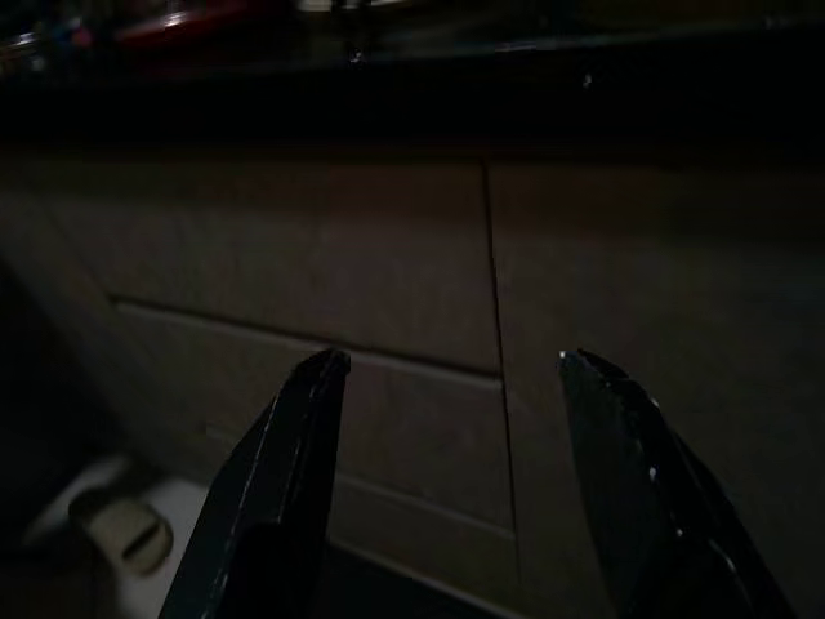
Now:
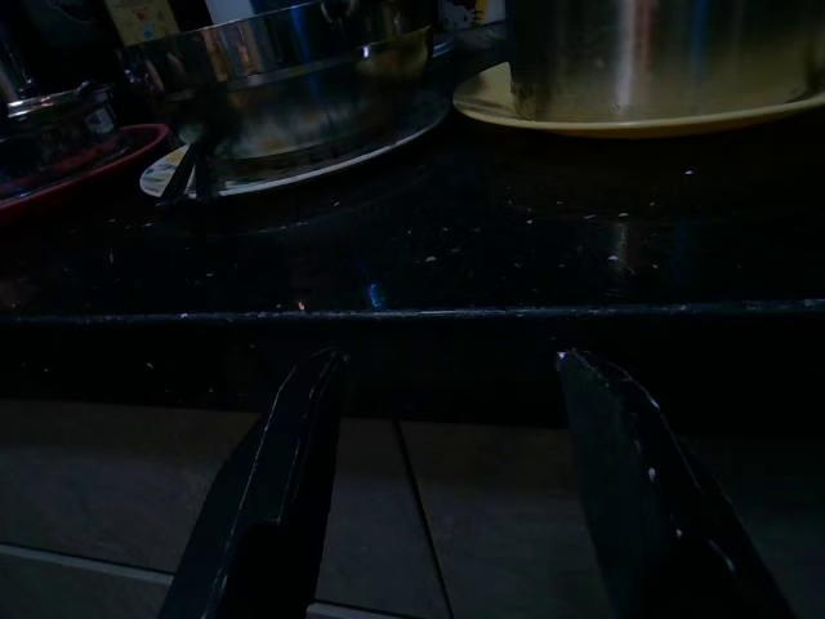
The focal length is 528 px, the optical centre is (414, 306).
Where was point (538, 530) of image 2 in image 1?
[576, 270]
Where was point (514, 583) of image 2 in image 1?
[552, 323]
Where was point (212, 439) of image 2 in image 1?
[343, 193]
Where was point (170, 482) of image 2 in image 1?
[302, 237]
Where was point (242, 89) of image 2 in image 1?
out of view
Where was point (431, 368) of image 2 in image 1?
[520, 112]
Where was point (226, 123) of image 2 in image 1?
out of view
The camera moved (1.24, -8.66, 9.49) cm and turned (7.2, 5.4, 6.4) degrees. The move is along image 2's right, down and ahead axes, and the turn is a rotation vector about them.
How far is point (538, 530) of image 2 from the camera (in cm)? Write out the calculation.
Same point in image 1: (576, 270)
Lens distortion: small
Without the rotation = (576, 270) rotated by (-7.2, -5.4, -6.4) degrees = (521, 322)
Disparity in y = 322 - 530 = -208 px
Pixels from centre = 322 - 306 = 16 px
Depth = (focal length * move down - pixels from centre * move ahead) / disparity = (528 * (-8.66) - 16 * 9.49) / (-208) = (-4572.48 - 151.84) / (-208) = -4724.32 / (-208) = 22.7 cm
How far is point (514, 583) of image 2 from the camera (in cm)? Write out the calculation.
Same point in image 1: (552, 323)
Lens distortion: small
Without the rotation = (552, 323) rotated by (-7.2, -5.4, -6.4) degrees = (506, 376)
Disparity in y = 376 - 583 = -207 px
Pixels from centre = 376 - 306 = 70 px
Depth = (focal length * move down - pixels from centre * move ahead) / disparity = (528 * (-8.66) - 70 * 9.49) / (-207) = (-4572.48 - 664.3) / (-207) = -5236.78 / (-207) = 25.3 cm
